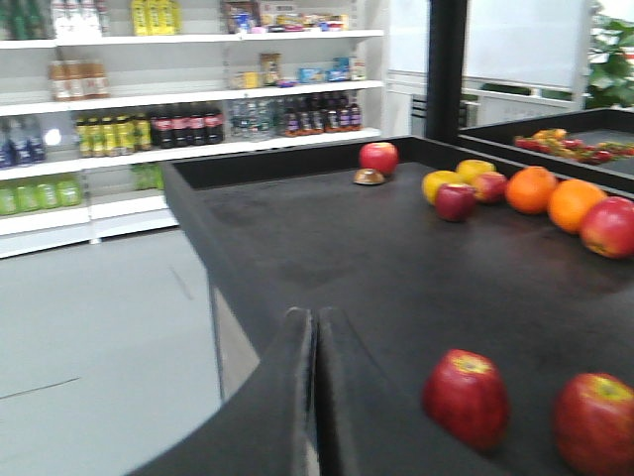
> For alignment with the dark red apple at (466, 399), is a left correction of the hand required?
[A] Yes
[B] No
[B] No
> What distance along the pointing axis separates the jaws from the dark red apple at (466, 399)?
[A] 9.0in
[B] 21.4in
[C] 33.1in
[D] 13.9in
[A] 9.0in
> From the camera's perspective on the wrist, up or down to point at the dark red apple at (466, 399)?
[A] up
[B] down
[B] down
